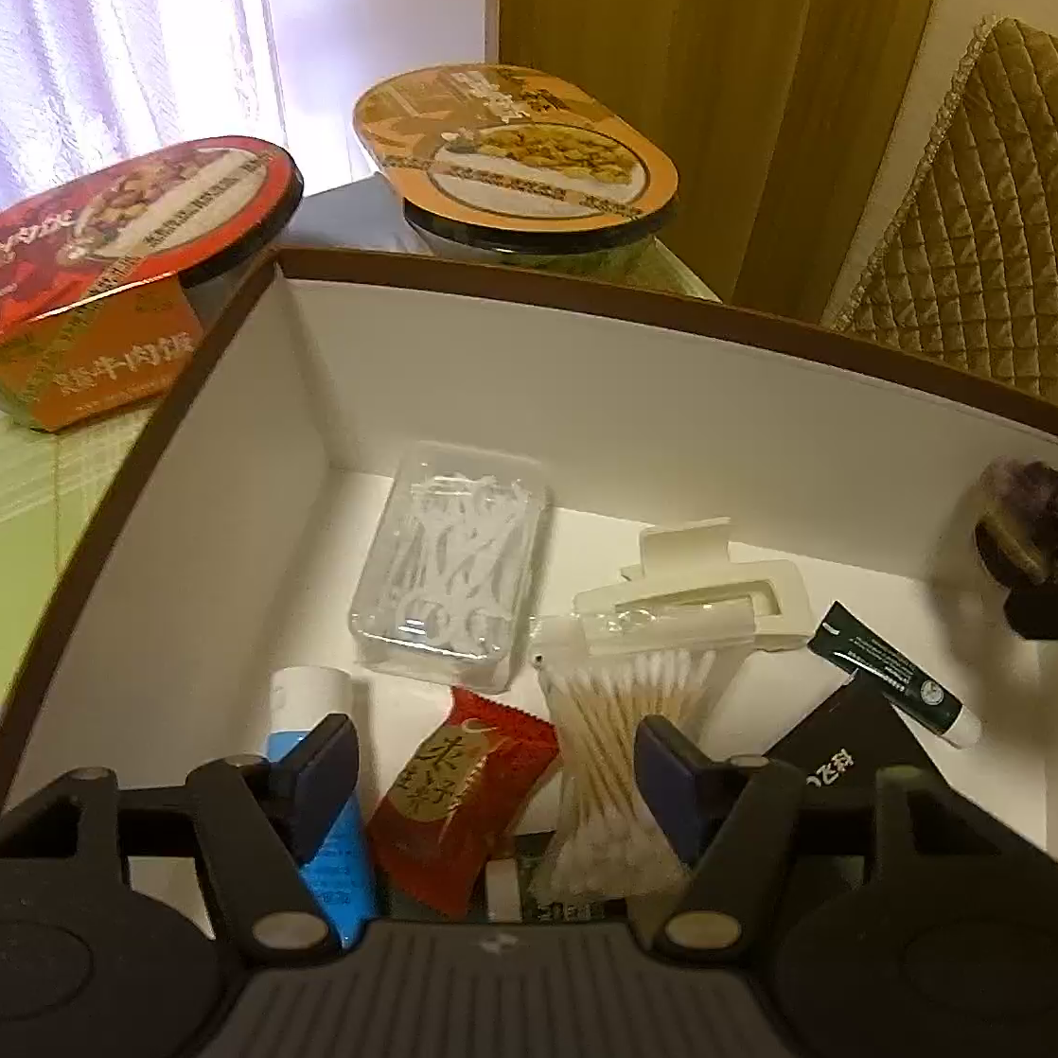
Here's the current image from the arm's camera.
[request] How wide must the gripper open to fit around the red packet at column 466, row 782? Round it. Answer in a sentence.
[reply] The width of the red packet at column 466, row 782 is 4 centimetres.
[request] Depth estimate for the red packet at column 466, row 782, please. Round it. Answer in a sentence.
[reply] From where the picture was taken, the red packet at column 466, row 782 is about 20 centimetres away.
